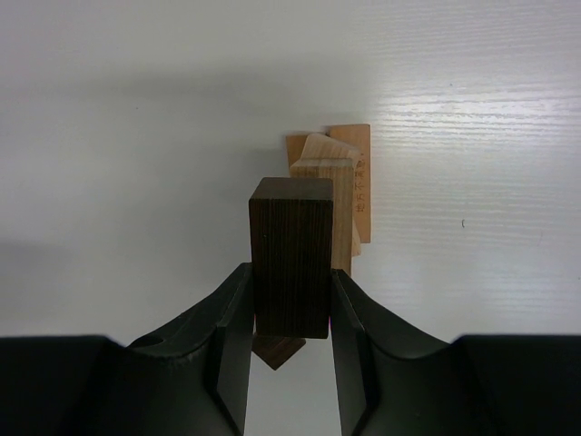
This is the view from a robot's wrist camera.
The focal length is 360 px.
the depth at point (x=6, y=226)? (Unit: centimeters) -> 28.7
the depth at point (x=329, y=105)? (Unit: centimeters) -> 22.5
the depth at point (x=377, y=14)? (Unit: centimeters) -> 20.7
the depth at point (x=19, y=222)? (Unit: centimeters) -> 28.4
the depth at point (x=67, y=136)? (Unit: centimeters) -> 25.7
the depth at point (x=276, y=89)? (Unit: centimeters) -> 22.7
